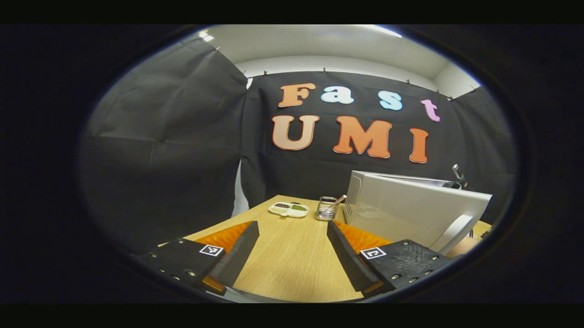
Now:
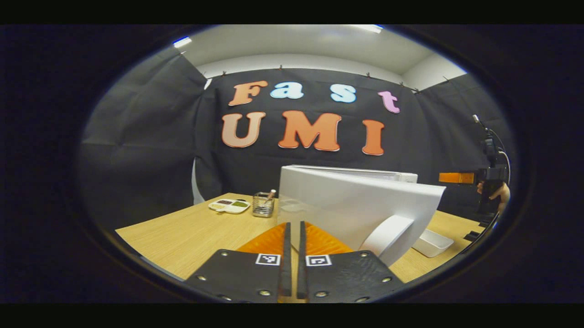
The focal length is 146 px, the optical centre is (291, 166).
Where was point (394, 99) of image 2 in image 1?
[434, 107]
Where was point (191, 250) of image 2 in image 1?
[274, 261]
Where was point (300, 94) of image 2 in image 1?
[350, 99]
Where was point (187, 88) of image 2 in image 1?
[231, 86]
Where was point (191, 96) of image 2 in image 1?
[236, 95]
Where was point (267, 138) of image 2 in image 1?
[320, 142]
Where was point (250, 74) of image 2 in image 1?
[294, 75]
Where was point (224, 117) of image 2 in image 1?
[274, 119]
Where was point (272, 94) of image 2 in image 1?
[322, 97]
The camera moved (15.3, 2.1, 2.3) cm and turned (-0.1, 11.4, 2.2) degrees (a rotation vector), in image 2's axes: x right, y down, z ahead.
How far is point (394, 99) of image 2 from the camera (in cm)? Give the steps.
Same point in image 1: (434, 107)
Lens distortion: too large to triangulate
Depth ≈ 77.0 cm
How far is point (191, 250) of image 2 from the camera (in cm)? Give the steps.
Same point in image 1: (274, 261)
Lens distortion: too large to triangulate
Depth ≈ 22.4 cm
